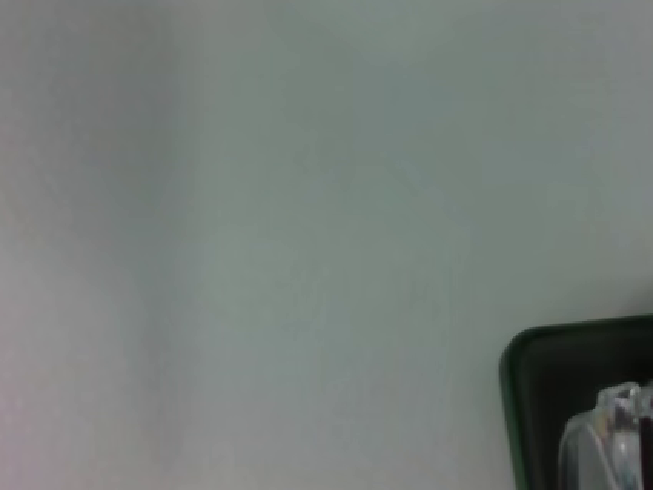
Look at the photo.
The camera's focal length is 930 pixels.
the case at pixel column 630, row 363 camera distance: 8.5 inches
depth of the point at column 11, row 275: 9.8 inches
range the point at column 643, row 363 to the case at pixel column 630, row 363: 0.1 inches
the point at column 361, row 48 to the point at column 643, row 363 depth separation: 2.0 inches
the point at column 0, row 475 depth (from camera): 9.1 inches
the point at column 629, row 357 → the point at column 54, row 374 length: 5.5 inches
